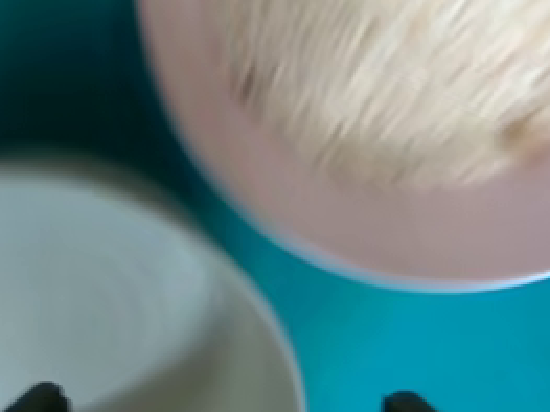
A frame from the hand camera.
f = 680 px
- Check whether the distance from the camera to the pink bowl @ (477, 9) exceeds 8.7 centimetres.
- Yes.
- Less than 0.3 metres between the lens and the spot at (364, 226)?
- Yes.
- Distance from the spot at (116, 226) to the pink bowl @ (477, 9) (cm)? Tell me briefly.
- Measured in 3D, the distance from the pink bowl @ (477, 9) to the spot at (116, 226) is 9.0 centimetres.
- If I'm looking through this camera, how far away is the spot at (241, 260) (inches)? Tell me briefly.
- Looking through the camera, the spot at (241, 260) is about 6.7 inches away.
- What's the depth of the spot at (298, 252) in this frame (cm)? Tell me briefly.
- The estimated depth of the spot at (298, 252) from the camera is 17.1 centimetres.
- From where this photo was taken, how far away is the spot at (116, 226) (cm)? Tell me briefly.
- The spot at (116, 226) is at a depth of 15.4 centimetres.
